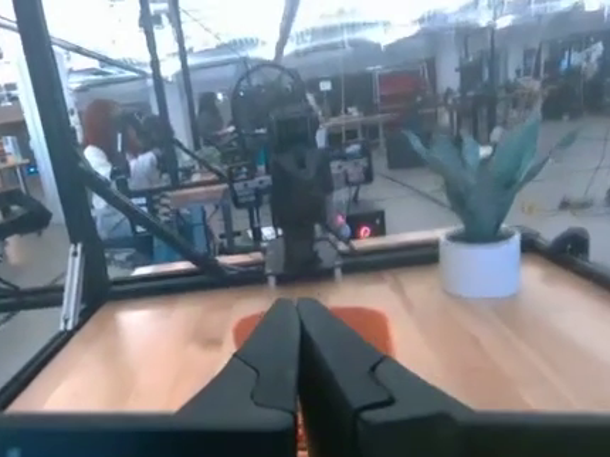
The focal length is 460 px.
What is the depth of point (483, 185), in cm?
57.3
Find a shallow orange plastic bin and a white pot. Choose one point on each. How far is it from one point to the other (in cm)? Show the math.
Shallow orange plastic bin: pixel (373, 324), depth ≈ 42.3 cm
White pot: pixel (478, 267), depth ≈ 58.6 cm
Gap in the image plane ≈ 18.6 cm
Depth gap = 58.6 - 42.3 = 16.3 cm
Distance = sqrt(gap in the image plane^2 + depth gap^2) = sqrt(18.6^2 + 16.3^2) = 24.7 cm
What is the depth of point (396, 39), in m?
3.83
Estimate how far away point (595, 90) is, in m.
3.86
